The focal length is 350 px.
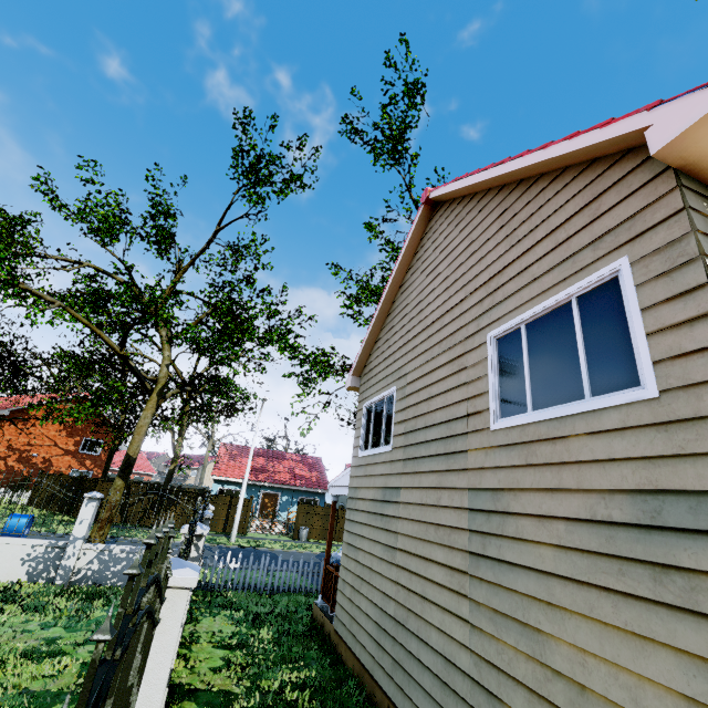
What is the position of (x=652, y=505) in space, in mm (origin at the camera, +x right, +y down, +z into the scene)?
(2293, 1161, 2723)

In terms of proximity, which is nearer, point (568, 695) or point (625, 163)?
point (568, 695)

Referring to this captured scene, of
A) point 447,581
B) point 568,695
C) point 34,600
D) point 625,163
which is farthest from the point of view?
point 34,600

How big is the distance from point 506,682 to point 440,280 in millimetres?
5795

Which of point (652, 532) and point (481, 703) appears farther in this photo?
point (481, 703)

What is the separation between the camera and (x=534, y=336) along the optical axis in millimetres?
4332

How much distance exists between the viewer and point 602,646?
282 centimetres

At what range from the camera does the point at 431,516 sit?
17.8ft

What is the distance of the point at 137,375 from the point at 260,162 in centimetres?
1023

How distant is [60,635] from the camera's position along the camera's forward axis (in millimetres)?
6805

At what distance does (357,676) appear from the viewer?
255 inches

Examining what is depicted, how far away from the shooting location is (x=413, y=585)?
546 centimetres

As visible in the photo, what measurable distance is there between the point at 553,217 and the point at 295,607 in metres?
11.7

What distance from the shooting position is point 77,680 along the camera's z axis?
5.47 metres

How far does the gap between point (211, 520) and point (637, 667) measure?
27.6 m

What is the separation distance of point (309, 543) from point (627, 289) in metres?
26.8

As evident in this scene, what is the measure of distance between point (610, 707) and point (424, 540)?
2928 millimetres

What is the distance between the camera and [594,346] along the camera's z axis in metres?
3.54

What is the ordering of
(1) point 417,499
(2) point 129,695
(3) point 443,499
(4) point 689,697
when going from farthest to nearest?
(1) point 417,499 > (3) point 443,499 > (4) point 689,697 > (2) point 129,695

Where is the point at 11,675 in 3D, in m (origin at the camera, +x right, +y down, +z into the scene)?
(-5.19, 4.88, 5.37)

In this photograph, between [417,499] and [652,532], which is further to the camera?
[417,499]

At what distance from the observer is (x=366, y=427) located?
9102 millimetres

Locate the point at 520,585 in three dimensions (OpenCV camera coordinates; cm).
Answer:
(172, 239, 366)
